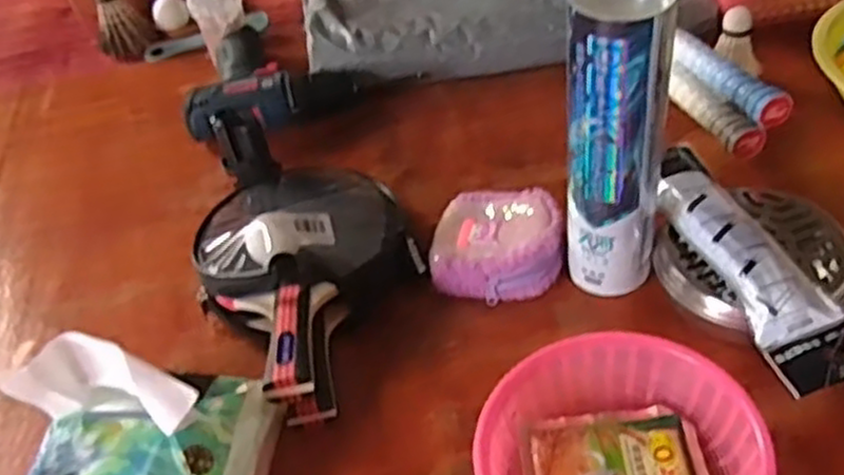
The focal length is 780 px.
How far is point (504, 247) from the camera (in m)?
0.61
